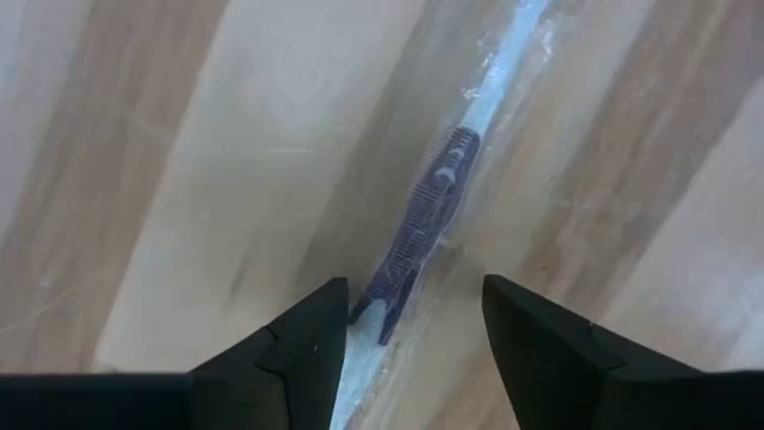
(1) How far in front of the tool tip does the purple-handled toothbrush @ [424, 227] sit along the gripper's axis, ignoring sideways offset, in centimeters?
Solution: 0.6cm
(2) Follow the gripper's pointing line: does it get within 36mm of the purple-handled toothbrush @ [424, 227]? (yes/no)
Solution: yes
